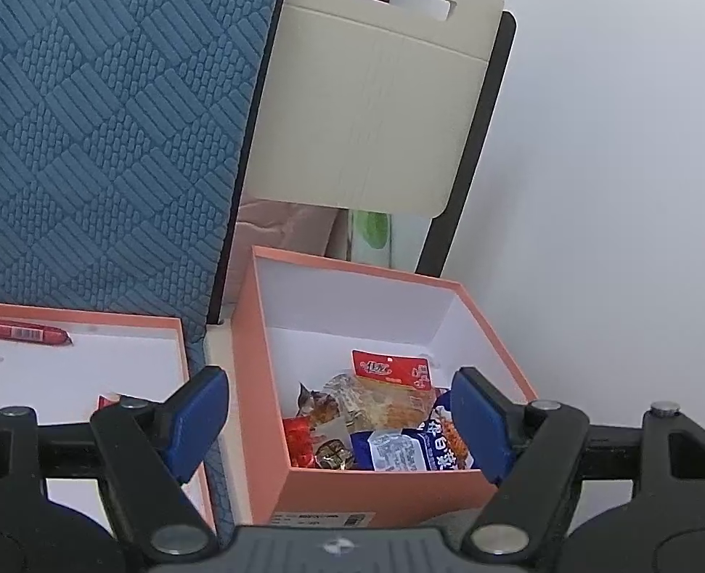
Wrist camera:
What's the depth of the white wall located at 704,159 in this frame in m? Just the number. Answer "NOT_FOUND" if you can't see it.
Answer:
0.564
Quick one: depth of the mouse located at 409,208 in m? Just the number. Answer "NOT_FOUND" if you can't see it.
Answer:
NOT_FOUND
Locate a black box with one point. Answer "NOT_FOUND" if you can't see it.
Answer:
NOT_FOUND
